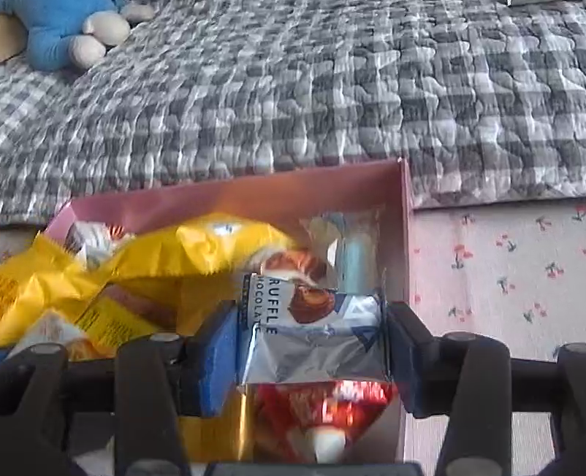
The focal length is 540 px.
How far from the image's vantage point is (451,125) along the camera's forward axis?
0.333m

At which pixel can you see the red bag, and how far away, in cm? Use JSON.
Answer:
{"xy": [317, 412], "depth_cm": 20.5}

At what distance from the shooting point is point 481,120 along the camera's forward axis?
32.6cm

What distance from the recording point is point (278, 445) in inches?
8.91

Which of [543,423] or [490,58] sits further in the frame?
[490,58]

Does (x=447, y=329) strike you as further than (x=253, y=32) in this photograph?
No

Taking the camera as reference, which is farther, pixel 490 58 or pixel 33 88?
pixel 33 88

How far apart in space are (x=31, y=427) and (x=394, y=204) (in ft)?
0.931

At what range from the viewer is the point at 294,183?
1.134ft

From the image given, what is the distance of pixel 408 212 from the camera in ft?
0.946

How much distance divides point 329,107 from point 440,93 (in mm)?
78

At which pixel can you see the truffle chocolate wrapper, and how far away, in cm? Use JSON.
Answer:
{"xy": [313, 328], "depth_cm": 13.5}

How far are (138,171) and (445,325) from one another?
0.263m

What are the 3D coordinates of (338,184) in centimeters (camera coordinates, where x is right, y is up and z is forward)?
(2.8, 3.3, 33.9)

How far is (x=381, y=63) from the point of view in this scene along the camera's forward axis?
372 millimetres

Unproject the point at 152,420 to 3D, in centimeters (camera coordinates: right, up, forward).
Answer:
(-2.0, -2.6, 7.1)

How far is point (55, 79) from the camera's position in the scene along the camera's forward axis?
0.663m

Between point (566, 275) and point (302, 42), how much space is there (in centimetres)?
29.4

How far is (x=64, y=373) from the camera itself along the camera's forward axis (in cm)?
8.7
